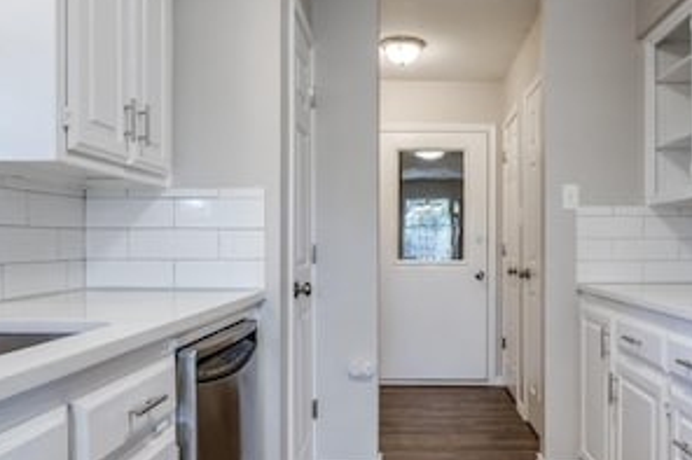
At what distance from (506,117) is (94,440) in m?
4.06

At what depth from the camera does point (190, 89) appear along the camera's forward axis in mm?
2355

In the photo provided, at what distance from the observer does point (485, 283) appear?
4970 millimetres

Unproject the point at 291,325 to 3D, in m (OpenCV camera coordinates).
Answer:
(-0.18, 0.35, 2.38)

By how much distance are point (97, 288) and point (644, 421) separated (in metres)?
1.90

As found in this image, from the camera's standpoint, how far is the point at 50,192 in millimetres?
2156

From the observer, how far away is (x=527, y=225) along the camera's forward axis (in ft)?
12.5

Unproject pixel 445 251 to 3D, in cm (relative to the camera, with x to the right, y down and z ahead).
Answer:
(81, 17, 506)

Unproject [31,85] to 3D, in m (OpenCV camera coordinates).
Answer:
(-0.74, -0.34, 1.68)

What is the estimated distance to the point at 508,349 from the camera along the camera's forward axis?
4.61m

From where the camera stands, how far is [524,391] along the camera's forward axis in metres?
3.90

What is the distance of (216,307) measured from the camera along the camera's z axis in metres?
1.77

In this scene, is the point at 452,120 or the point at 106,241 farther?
the point at 452,120

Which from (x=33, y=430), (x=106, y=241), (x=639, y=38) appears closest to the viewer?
(x=33, y=430)

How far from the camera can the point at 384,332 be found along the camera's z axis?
5.08 meters

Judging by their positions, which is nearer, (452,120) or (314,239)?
(314,239)

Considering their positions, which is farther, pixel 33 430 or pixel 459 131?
pixel 459 131

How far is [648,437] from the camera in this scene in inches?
78.6

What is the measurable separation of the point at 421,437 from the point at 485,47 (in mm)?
2445

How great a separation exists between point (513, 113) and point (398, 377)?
7.19 feet

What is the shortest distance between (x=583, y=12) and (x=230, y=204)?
1.90 metres

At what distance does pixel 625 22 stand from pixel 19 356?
2.89 metres

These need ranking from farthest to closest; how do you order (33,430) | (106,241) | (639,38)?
(639,38)
(106,241)
(33,430)
